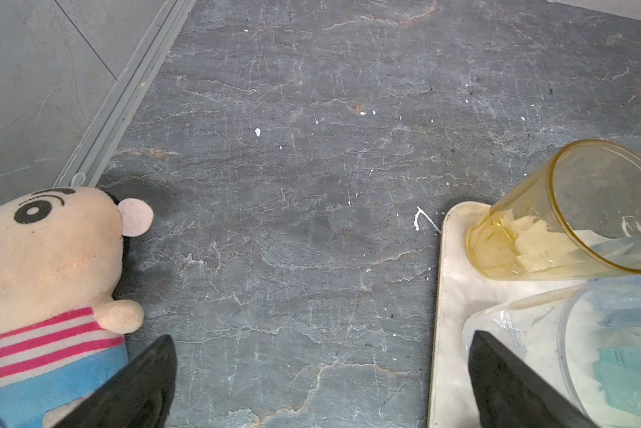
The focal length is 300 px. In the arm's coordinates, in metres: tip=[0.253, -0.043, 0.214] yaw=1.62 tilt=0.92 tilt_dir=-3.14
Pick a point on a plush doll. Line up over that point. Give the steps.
Plush doll: at (28, 273)
Going straight down, the gripper lands at: (312, 345)
Error right in the image ~ -0.197 m
Error up in the image ~ 0.044 m
Image right, in the arm's axes = (cos(yaw), sin(yaw)) = (cos(1.62), sin(1.62)) = (-0.049, 0.999)
Image up, in the arm's axes = (-sin(yaw), cos(yaw)) = (-0.999, -0.049)
Move = error right * image right + error up * image up = -0.197 * (-0.049, 0.999) + 0.044 * (-0.999, -0.049) = (-0.034, -0.199) m
Target = tip + move = (0.253, -0.043) + (-0.034, -0.199) = (0.219, -0.242) m
Distance to move = sqrt((-0.034)**2 + (-0.199)**2) = 0.202 m
Lined up to begin with (within 0.02 m)? 0.202 >= 0.02, so no
